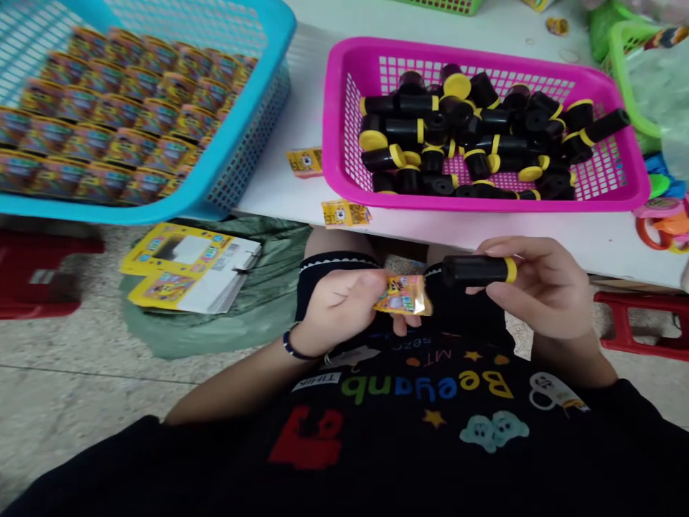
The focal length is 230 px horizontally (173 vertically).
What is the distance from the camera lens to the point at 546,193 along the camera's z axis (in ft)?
0.722

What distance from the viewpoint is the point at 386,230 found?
29.3 cm

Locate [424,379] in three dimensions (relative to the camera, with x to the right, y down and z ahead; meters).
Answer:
(0.077, 0.165, 0.223)

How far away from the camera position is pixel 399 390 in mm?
207

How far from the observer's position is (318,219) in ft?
1.044

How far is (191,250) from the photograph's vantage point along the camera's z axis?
0.851 meters

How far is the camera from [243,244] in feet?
2.756

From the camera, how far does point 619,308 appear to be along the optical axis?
65.3cm

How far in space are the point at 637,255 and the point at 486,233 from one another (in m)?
0.241

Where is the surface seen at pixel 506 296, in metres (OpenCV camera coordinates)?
(0.097, 0.032, 0.118)

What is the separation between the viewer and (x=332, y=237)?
0.551 m

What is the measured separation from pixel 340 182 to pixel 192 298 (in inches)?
28.39

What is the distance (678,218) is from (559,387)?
374 mm

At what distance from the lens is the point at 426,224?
0.287m

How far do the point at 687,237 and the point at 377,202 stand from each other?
1.471 ft

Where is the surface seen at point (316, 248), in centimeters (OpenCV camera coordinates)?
(-5.5, -3.0, 55.6)

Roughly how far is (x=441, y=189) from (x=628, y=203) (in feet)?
0.674

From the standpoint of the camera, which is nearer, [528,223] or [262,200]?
[528,223]

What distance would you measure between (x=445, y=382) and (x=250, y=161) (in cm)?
38.2
